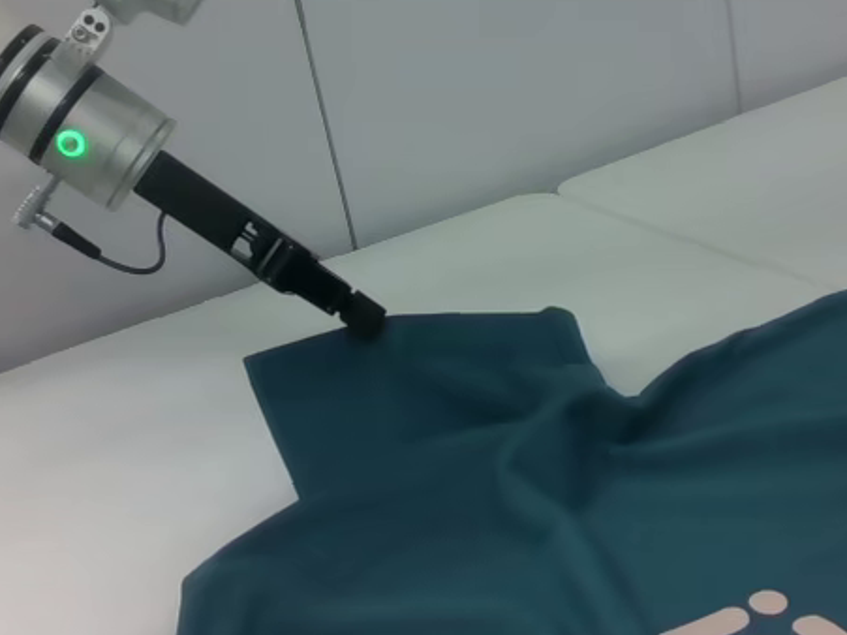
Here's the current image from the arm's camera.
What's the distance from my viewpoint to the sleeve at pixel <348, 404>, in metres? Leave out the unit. 0.633
